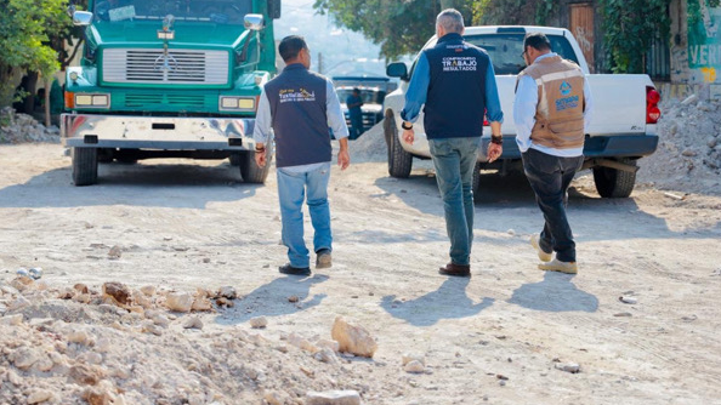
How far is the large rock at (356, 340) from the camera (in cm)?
538.3
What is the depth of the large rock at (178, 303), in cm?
610.9
